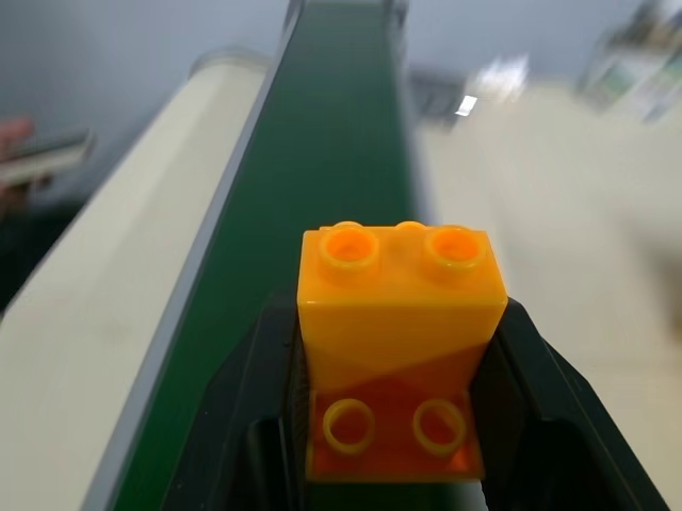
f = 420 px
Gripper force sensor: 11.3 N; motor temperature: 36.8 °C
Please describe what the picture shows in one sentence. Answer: The picture shows an orange-yellow toy building brick held between two black gripper fingers above a long green strip, with pale surfaces on either side and a blurred background.
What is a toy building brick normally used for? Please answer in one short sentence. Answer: It is normally joined with other bricks to build toy structures.
Roughly how far is the point at <554, 378> from the point at <421, 355> in the actual scene? I need it in cm. Return JSON. Answer: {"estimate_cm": 2.1}
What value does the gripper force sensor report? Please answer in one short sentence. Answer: The gripper force sensor reports 11.3 N.
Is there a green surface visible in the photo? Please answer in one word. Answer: Yes
